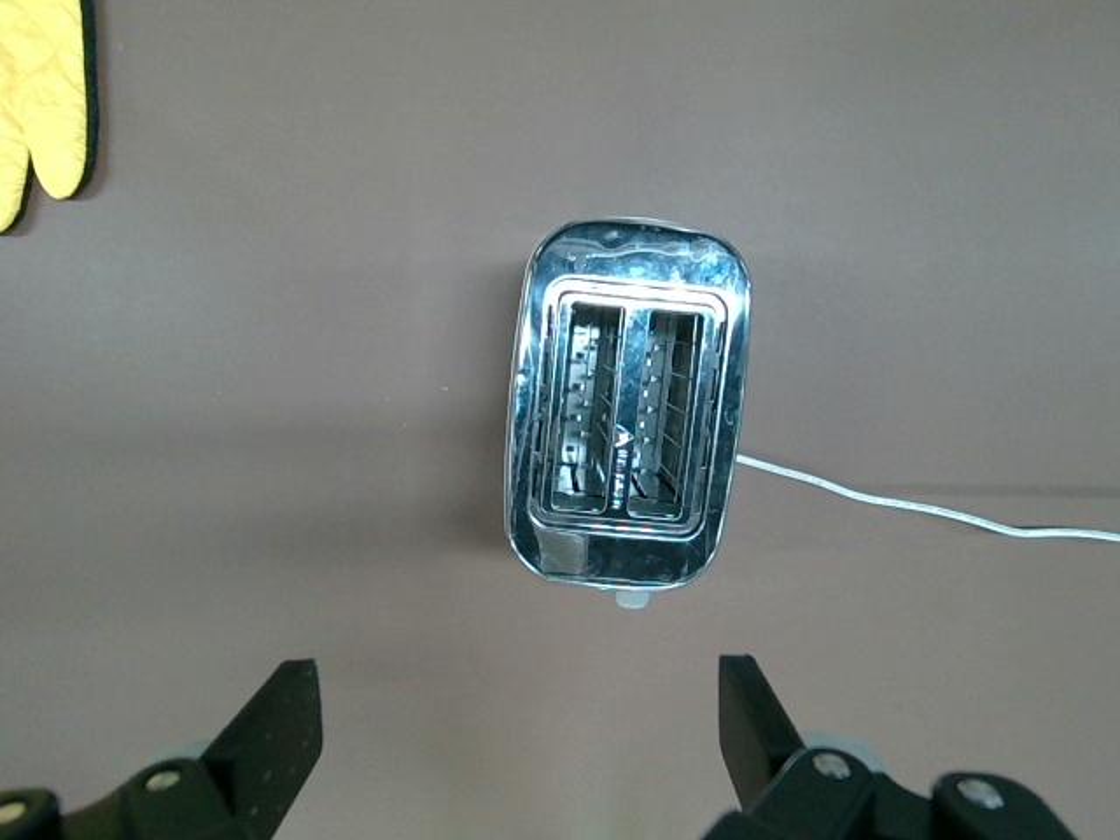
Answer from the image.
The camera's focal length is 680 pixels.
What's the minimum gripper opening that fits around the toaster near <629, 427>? 0.156 m
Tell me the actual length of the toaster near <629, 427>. 0.248 m
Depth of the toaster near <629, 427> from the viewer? 0.450 m
